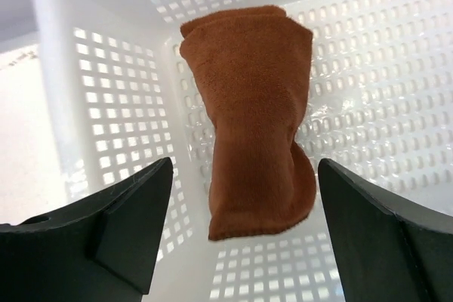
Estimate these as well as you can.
the towel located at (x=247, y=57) approach depth from the gripper tips = 6.7 centimetres.
the towel offset from gripper (L/R) = Right 0.1 centimetres.
